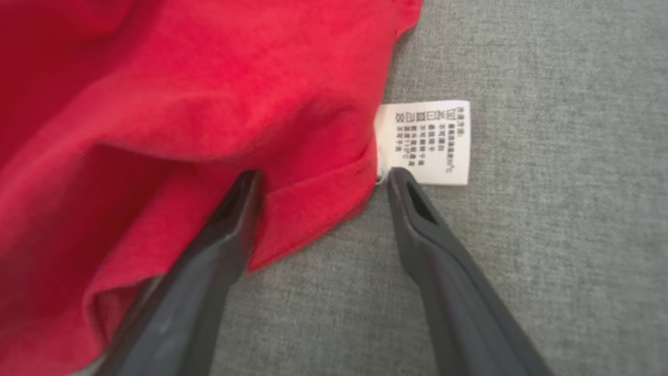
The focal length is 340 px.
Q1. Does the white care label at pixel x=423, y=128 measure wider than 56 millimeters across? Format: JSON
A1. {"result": false}

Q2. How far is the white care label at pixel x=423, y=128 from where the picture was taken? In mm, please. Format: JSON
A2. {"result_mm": 97}

